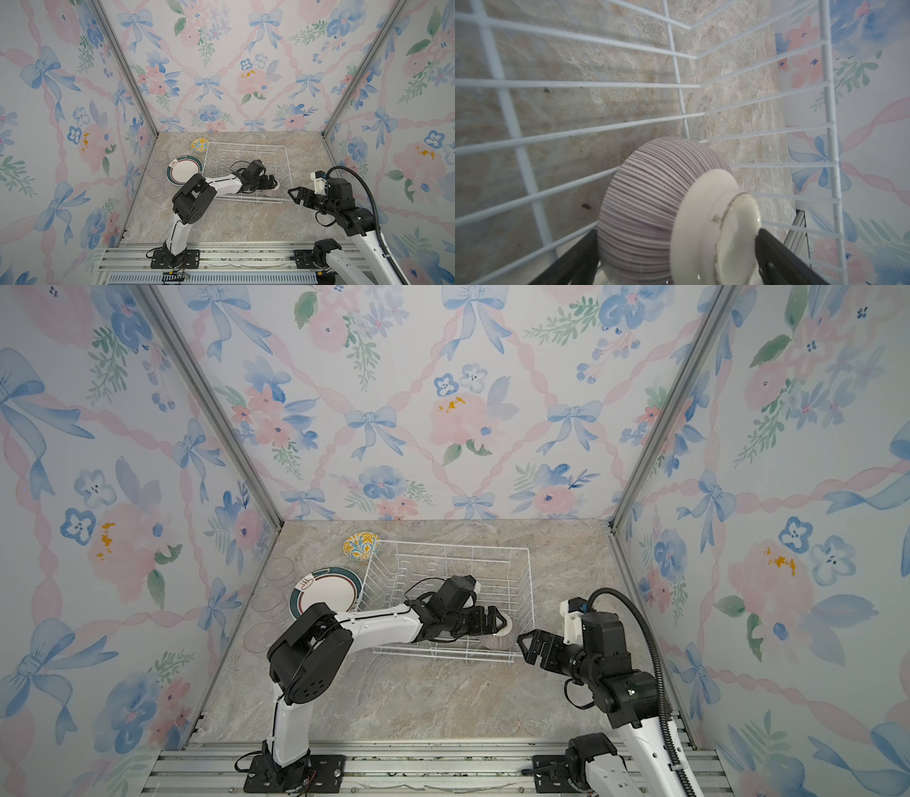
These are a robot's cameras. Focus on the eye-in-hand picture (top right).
In terms of depth, which comes first from the camera: the spot at pixel x=670, y=90 or the striped bowl @ x=647, y=197?
Answer:
The striped bowl @ x=647, y=197
Camera-to-spot at pixel x=583, y=257 range? In centimetres, please.
Answer:
7.5 cm
Tell me how far into the scene the spot at pixel x=748, y=21 sits, measured from the camera. In centimetres, please.
Answer:
28.1 cm
